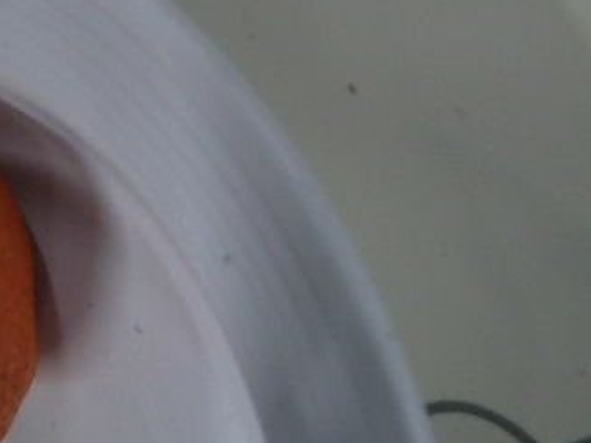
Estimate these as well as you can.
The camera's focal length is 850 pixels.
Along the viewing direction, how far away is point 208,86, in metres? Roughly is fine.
0.12
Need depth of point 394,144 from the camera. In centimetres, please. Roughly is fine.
15
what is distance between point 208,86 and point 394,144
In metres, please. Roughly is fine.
0.04
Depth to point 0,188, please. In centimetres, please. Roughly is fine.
16
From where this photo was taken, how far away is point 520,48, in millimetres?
137
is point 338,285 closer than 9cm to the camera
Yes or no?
No
